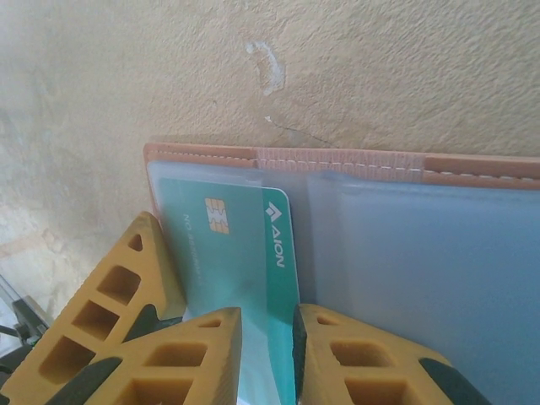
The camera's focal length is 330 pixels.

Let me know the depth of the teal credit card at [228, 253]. 102 mm
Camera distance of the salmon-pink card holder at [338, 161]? 80 mm
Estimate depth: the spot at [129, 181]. 148 mm
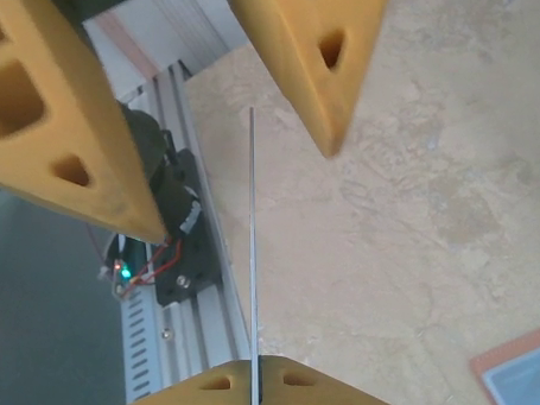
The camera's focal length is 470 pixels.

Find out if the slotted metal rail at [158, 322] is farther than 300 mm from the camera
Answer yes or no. yes
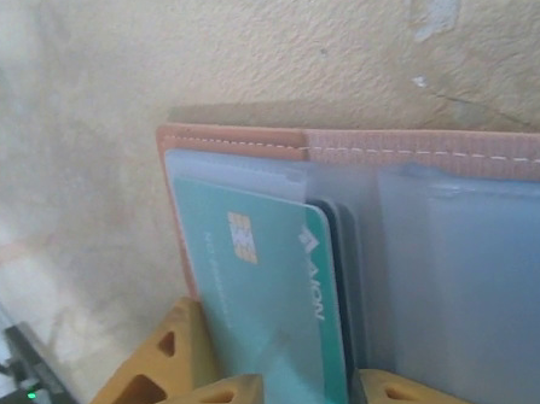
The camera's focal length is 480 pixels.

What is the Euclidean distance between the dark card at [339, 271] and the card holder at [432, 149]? 29 mm
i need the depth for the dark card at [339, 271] 88 mm
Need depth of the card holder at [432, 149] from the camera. 74 mm
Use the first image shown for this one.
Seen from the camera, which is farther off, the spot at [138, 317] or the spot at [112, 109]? the spot at [112, 109]
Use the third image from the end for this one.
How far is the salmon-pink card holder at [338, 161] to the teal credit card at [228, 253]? 44 mm
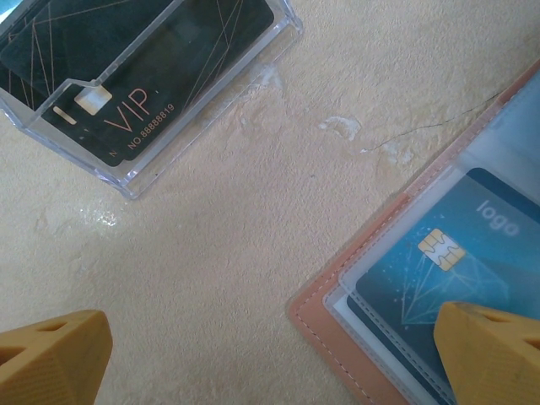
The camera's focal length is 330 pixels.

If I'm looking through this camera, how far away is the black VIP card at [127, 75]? 121 mm
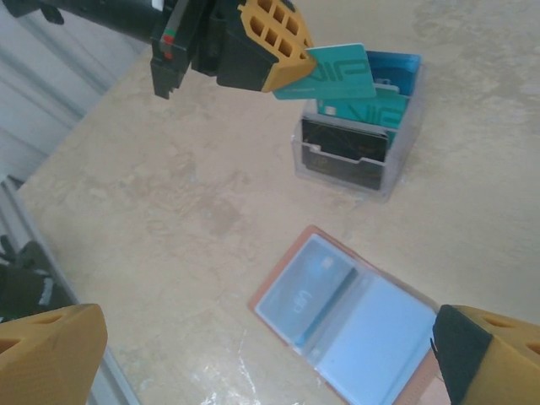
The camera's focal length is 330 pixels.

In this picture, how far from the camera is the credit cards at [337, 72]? 235 mm
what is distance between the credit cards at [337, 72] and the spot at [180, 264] 274 mm
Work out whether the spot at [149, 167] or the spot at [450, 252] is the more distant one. the spot at [149, 167]
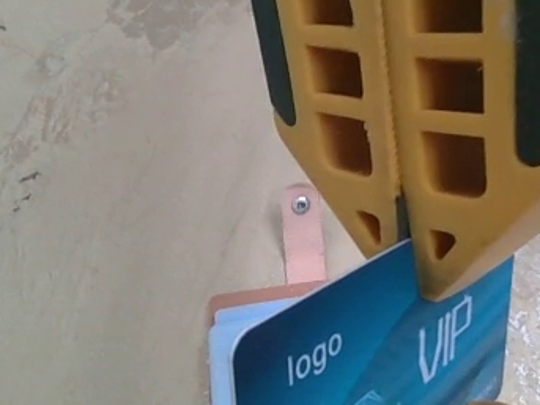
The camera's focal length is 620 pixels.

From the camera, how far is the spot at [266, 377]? 75 mm
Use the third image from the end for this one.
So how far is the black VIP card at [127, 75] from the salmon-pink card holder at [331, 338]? 118 mm
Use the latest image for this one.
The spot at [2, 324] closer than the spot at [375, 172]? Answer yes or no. no
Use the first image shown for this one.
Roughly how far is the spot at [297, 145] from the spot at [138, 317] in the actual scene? 68 mm
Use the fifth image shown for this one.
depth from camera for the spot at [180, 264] 390 mm
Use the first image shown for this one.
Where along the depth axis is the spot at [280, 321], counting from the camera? 98 mm
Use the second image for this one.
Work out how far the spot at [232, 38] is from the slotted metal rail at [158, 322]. 460 mm
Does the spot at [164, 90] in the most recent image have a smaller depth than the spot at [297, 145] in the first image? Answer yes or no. no
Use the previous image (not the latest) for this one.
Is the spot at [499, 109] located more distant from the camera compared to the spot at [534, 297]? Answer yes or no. yes
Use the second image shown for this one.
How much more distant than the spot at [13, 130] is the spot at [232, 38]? 639 mm
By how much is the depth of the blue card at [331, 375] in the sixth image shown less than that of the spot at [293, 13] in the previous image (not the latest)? 136 mm
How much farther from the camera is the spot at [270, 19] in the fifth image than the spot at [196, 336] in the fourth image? 87 mm
